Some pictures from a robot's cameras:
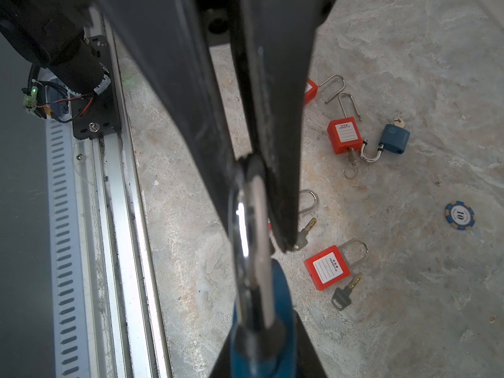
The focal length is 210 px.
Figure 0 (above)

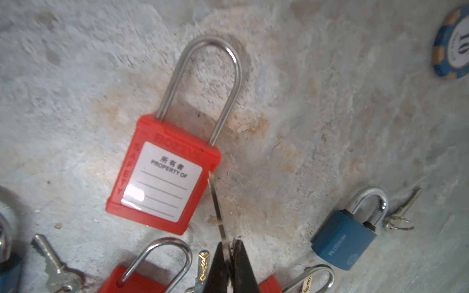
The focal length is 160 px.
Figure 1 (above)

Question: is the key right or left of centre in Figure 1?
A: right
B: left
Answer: B

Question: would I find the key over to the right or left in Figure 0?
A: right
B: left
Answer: A

